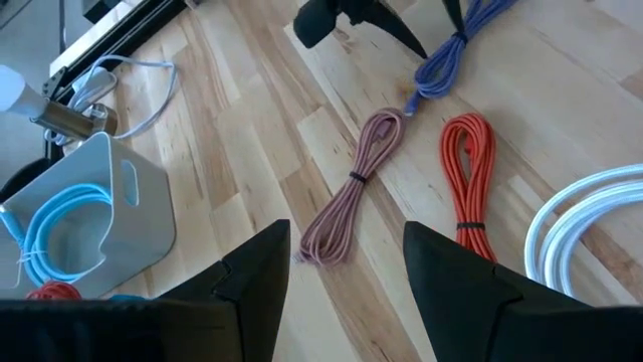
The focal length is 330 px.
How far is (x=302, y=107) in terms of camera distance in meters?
0.36

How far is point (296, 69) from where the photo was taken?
1.248 feet

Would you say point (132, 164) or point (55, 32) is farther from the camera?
point (55, 32)

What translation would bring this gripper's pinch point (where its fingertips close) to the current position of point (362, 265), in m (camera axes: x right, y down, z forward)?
(0.022, 0.049, 0.160)

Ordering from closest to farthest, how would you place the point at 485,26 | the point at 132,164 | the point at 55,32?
the point at 485,26
the point at 132,164
the point at 55,32

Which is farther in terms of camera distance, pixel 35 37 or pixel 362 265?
pixel 35 37

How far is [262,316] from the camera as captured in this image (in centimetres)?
7.2

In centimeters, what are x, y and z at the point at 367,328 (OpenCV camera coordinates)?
(3.4, 11.2, 25.2)

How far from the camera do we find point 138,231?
319 mm

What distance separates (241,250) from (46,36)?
162.66 inches

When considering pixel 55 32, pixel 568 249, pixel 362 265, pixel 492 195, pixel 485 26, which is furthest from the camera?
pixel 55 32

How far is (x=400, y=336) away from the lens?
240 mm

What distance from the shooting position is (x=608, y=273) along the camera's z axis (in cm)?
20.4

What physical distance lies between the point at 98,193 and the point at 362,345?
0.35 metres

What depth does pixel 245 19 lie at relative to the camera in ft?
1.50

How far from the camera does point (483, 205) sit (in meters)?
0.24

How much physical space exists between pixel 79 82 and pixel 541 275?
2.046 feet

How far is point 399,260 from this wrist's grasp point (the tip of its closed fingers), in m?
0.16

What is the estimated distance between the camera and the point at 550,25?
27.5 centimetres

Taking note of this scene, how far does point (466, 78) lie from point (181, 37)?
0.44 m

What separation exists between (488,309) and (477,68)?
0.918 feet

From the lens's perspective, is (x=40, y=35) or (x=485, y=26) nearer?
(x=485, y=26)

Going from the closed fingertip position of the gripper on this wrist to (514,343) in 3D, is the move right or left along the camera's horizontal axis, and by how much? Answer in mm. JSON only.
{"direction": "right", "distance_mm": 23}

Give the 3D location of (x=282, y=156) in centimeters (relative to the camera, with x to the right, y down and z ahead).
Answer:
(-4.3, -2.9, 34.4)

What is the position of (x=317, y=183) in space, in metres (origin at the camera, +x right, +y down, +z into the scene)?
(-0.006, 0.000, 0.315)

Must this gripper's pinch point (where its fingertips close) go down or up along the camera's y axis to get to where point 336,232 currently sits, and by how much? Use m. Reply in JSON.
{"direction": "down", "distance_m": 0.023}

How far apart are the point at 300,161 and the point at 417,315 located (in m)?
0.18
